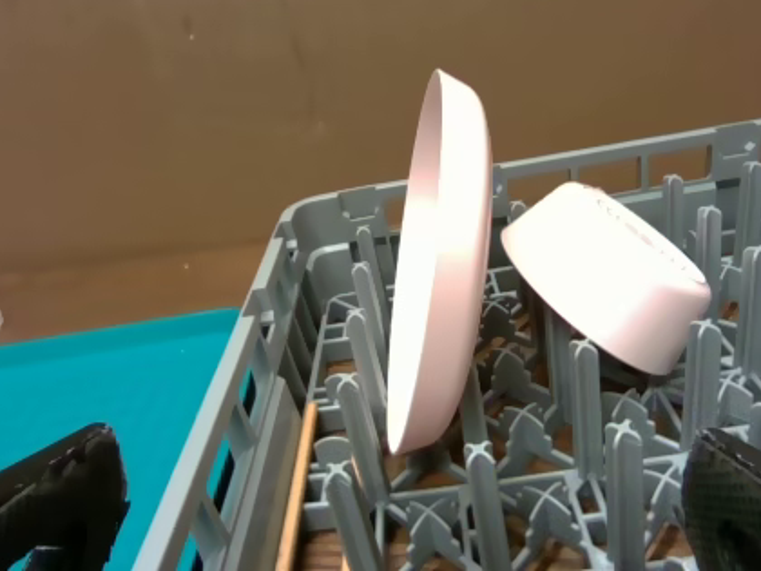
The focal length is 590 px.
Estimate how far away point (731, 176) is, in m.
0.439
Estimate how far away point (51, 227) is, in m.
0.676
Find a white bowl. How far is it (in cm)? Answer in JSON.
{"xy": [439, 280], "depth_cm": 20.5}
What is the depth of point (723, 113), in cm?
56.5
